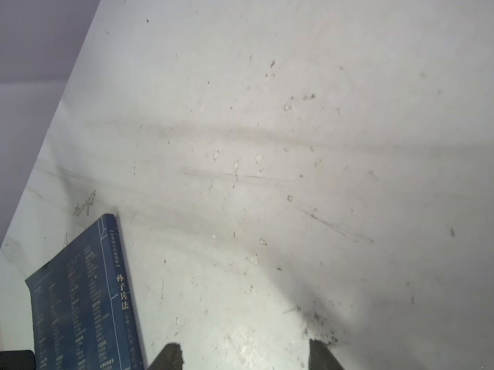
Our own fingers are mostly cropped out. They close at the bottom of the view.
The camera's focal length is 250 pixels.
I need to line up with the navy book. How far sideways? left by 12.0 cm
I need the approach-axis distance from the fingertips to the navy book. about 7.3 cm
